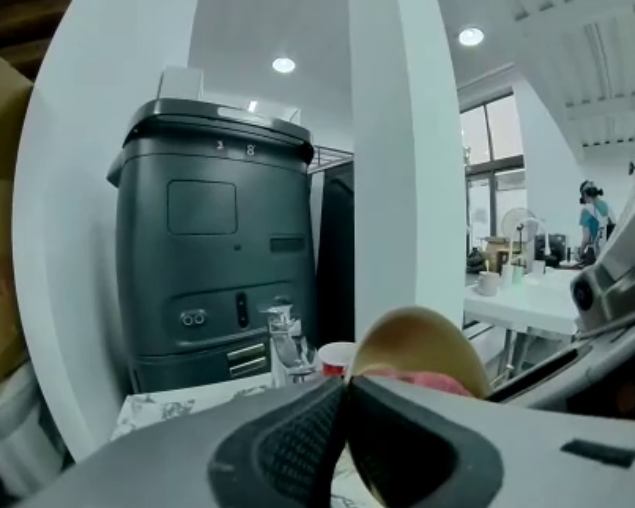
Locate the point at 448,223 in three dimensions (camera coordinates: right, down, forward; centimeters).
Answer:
(31.8, -7.8, 53.1)

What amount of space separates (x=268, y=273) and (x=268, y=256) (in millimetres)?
46

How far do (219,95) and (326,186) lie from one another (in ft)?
15.723

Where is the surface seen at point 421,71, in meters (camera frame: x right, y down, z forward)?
(0.250, -0.460, 0.482)

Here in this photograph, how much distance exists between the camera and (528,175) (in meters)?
3.685

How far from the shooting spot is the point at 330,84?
167.73 inches

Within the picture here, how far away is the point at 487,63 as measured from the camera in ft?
10.634

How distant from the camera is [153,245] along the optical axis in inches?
18.58

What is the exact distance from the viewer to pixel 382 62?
53.7cm

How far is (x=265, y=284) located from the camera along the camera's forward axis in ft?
2.022

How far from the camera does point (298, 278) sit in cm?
68.3

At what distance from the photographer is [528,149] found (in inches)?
141.64

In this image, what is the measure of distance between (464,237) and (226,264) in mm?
608

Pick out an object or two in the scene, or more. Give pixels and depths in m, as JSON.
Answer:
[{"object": "dark grey cabinet-like machine", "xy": [213, 253], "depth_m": 0.537}]

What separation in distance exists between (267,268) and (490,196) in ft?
19.796

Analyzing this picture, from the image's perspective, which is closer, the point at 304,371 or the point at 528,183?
the point at 304,371

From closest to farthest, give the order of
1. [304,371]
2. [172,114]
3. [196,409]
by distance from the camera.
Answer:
1. [304,371]
2. [196,409]
3. [172,114]

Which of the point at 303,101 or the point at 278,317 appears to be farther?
the point at 303,101
